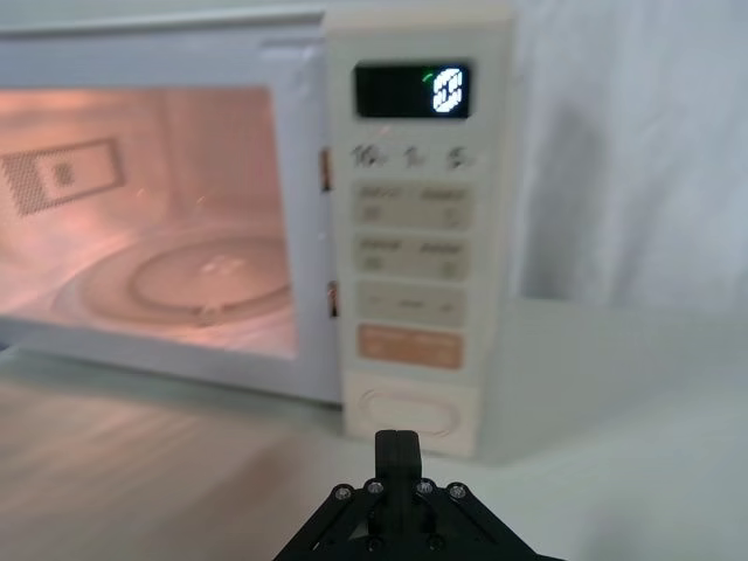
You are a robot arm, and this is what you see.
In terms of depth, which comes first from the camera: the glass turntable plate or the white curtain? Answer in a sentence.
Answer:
Comparing the glass turntable plate with the white curtain, the nearer to the camera is the glass turntable plate.
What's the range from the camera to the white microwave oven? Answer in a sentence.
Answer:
The estimated depth of the white microwave oven from the camera is 235 mm.
